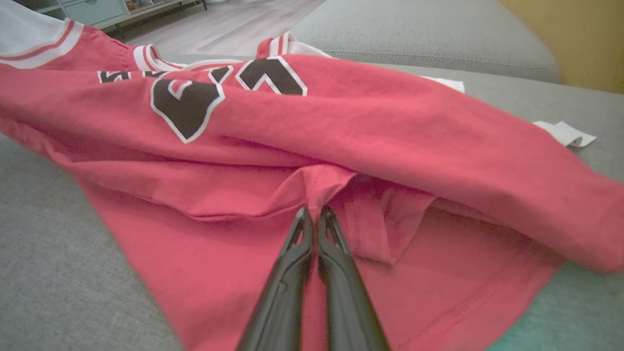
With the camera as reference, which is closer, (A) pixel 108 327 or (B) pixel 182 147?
(A) pixel 108 327

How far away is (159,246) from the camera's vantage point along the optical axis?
4.62 inches

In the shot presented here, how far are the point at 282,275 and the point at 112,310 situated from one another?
0.092 m

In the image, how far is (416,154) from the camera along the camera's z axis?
4.14 inches

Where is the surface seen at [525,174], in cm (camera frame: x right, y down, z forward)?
(9.8, -0.9, 10.7)

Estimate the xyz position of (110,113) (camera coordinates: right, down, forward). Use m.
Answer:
(-0.119, -0.048, 0.138)

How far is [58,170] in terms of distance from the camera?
16.8 centimetres

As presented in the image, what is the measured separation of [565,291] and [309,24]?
1.945ft

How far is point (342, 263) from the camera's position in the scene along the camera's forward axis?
7.4 centimetres

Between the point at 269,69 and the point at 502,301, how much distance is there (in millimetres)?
163

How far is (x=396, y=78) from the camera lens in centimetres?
13.1

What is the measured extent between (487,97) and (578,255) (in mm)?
168

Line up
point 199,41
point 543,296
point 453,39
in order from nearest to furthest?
1. point 543,296
2. point 453,39
3. point 199,41

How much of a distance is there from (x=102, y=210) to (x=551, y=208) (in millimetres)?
220

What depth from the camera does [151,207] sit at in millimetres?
132

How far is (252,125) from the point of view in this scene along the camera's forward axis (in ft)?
0.387

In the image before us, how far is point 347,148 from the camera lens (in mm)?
106

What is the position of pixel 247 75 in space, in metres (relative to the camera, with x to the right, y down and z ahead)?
(-0.039, -0.072, 0.145)

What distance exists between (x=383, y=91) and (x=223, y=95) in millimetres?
84

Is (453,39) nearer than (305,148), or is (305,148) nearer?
(305,148)

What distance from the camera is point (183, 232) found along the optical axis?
0.122 metres

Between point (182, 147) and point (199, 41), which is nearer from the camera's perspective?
point (182, 147)

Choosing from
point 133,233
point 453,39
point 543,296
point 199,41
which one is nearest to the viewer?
point 543,296
